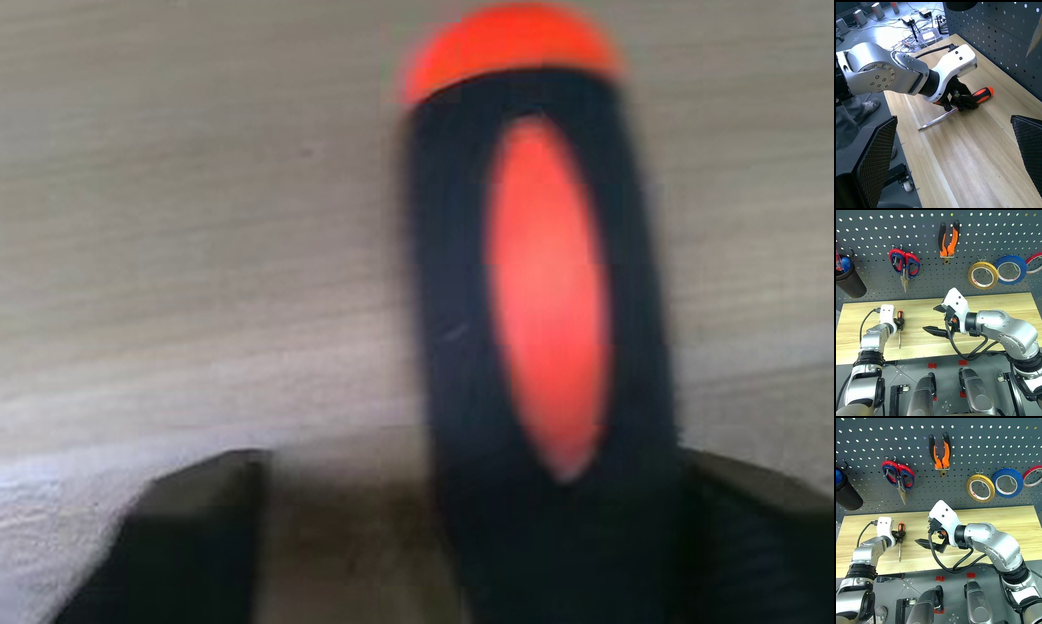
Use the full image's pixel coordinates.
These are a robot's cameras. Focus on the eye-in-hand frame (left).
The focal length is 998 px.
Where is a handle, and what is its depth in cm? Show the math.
Location: (548, 537)
Edges: (434, 496), (681, 468)
Size in the image = √((681 - 434)² + (496 - 468)²) = 249 px
Actual size ≈ 2.3 cm
Distance from the camera = focal length · actual size / size in the image = 998 · 2.3 / 249 = 9.2 cm
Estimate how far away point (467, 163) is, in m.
0.096
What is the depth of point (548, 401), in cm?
9.0
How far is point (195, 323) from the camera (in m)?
0.112
